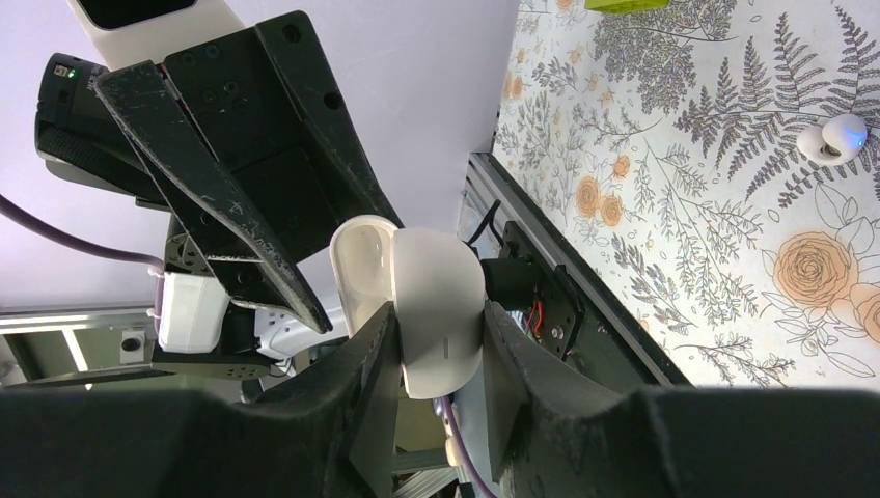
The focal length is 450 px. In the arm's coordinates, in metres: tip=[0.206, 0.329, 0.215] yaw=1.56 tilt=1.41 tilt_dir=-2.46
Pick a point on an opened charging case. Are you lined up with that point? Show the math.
Opened charging case: at (441, 301)
Going straight down, the gripper lands at: (441, 309)
Gap right in the image: about 0.026 m
Gap up in the image: about 0.005 m
Image right, in the arm's axes = (cos(yaw), sin(yaw)) = (cos(1.56), sin(1.56)) = (0.011, 1.000)
Image up, in the arm's axes = (-sin(yaw), cos(yaw)) = (-1.000, 0.011)
Move = gap right * image right + gap up * image up = 0.026 * (0.011, 1.000) + 0.005 * (-1.000, 0.011) = (-0.005, 0.026) m
New position = tip + move = (0.206, 0.329) + (-0.005, 0.026) = (0.201, 0.355) m
Distance to move = sqrt((-0.005)^2 + 0.026^2) = 0.026 m
Lined up (within 0.02 m)? 0.026 >= 0.02, so no
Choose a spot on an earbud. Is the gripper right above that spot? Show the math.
Earbud: at (833, 138)
Going straight down, the gripper lands at: (441, 309)
Gap right in the image: about -0.014 m, ignoring height (the point only appears right of the landing spot because of the viewpoint)
Gap up in the image: about 0.071 m
Image right, in the arm's axes = (cos(yaw), sin(yaw)) = (cos(1.56), sin(1.56)) = (0.011, 1.000)
Image up, in the arm's axes = (-sin(yaw), cos(yaw)) = (-1.000, 0.011)
Move = gap right * image right + gap up * image up = -0.014 * (0.011, 1.000) + 0.071 * (-1.000, 0.011) = (-0.071, -0.013) m
New position = tip + move = (0.206, 0.329) + (-0.071, -0.013) = (0.135, 0.316) m
Distance to move = sqrt((-0.071)^2 + (-0.013)^2) = 0.072 m
Lined up (within 0.02 m)? 0.072 >= 0.02, so no
